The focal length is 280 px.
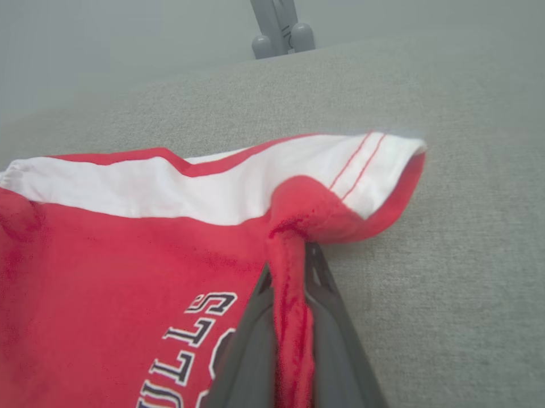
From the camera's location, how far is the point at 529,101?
0.157 metres

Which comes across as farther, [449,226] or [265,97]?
[265,97]

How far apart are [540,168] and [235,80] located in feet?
0.749

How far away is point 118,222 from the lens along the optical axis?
0.174 meters

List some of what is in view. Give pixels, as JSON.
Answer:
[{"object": "red hem", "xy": [292, 227]}]

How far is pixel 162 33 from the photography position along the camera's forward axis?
563mm

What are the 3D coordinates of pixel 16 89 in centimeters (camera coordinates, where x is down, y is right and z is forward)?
(-28.0, -62.3, 72.3)

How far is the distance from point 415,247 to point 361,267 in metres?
0.027

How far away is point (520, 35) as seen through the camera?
196 millimetres

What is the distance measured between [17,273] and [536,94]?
1.085 ft

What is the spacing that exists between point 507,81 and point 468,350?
171 millimetres

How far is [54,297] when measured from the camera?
0.512ft

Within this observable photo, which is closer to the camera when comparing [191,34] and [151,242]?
[151,242]

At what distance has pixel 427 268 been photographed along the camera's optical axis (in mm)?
119

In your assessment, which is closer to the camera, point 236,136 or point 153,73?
point 236,136

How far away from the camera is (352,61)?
0.744ft

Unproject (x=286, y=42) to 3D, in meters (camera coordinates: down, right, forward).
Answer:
(-0.310, 0.028, 0.560)

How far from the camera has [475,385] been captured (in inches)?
3.65
